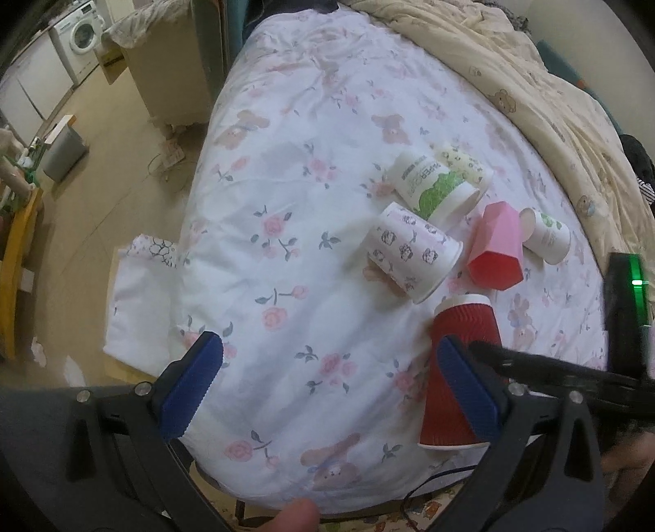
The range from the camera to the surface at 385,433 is 18 centimeters.
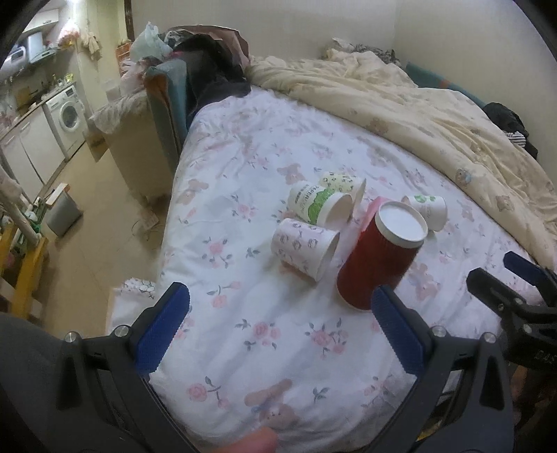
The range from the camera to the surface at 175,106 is 44 centimeters.
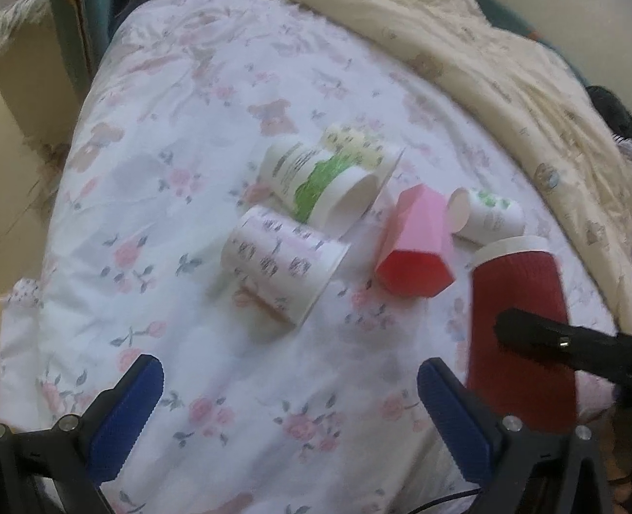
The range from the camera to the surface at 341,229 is 26 centimeters.
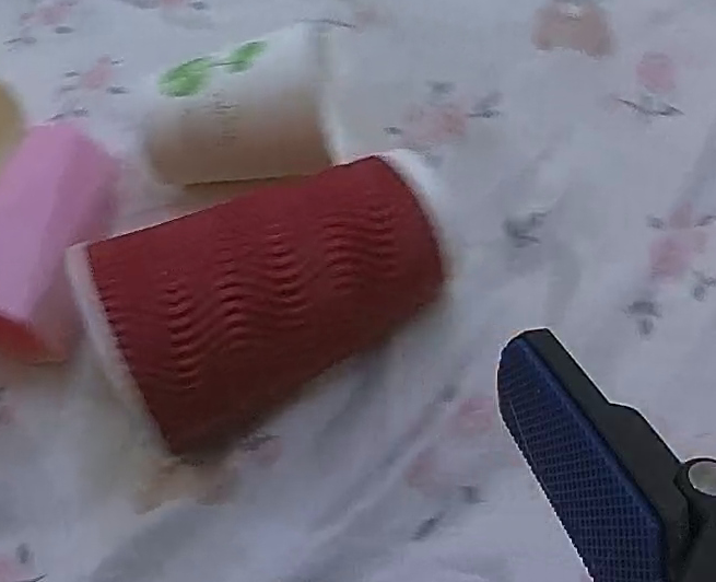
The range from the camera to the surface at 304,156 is 27 centimeters.
